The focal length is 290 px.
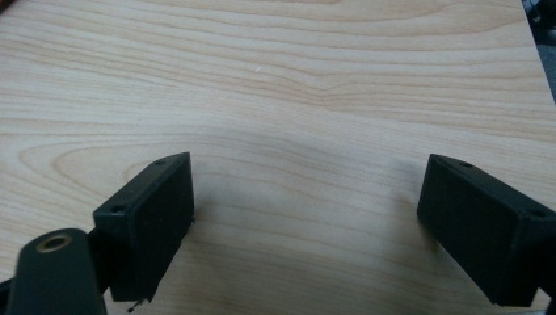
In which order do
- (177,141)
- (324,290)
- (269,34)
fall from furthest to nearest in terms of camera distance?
1. (269,34)
2. (177,141)
3. (324,290)

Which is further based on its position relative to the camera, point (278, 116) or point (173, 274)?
point (278, 116)

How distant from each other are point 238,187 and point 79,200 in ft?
0.201

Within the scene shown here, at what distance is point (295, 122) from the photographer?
0.122 meters

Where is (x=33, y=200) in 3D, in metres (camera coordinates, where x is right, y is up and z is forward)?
(-0.094, -0.017, 0.109)

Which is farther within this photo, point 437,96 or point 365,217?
point 437,96

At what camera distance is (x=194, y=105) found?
0.412 feet

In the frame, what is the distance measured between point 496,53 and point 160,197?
16.5 centimetres

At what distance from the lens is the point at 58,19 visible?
0.496ft

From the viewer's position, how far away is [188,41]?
0.468 feet

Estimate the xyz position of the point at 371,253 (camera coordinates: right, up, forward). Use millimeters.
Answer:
(34, -35, 104)

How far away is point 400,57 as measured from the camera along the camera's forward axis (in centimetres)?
13.8

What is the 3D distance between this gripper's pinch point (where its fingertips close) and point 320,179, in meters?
0.009

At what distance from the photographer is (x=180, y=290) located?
0.098 m

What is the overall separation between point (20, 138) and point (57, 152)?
0.73 inches

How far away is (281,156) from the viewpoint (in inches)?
4.63

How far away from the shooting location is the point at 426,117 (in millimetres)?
124

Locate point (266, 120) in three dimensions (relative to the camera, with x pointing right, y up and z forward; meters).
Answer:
(-0.005, 0.016, 0.123)

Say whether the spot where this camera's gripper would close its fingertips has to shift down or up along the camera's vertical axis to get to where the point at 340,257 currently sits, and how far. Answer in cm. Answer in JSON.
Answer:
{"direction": "down", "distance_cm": 3.0}

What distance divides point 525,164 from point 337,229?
3.31 inches

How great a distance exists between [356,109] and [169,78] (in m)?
0.086

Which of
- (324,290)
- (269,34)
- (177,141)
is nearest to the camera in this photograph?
(324,290)

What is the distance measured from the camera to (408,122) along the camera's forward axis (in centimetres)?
12.3

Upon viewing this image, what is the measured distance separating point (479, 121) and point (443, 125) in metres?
0.016

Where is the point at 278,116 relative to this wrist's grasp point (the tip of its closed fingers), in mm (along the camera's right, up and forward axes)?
(-8, 24, 10)

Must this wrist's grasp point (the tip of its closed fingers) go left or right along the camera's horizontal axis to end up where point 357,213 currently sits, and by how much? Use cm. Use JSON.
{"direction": "right", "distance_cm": 2.2}

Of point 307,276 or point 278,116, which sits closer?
point 307,276
